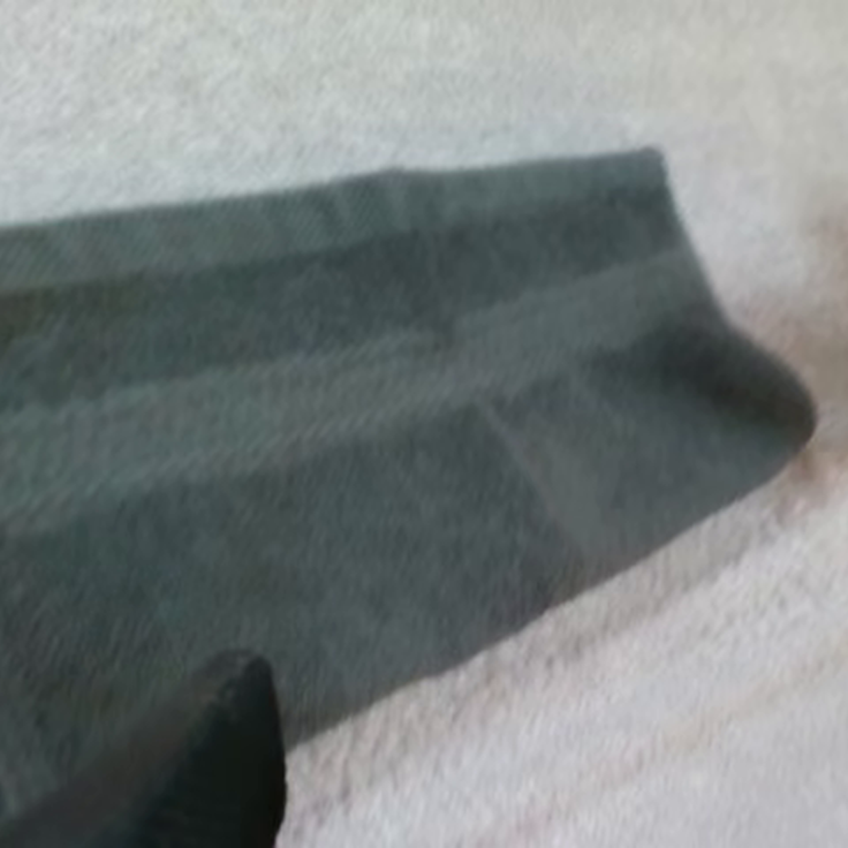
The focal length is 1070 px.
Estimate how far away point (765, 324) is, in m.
0.425
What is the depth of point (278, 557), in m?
0.272
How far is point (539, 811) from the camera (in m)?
0.303
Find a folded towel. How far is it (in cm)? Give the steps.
Pixel: (364, 407)
Edges: (331, 187), (400, 686)
Size in the image = sqrt((400 - 331)**2 + (686 - 187)**2) = 504 px
Actual size ~ 14.1 cm
Depth = focal length * actual size / size in the image = 1070 * 14.1 / 504 = 29.9 cm
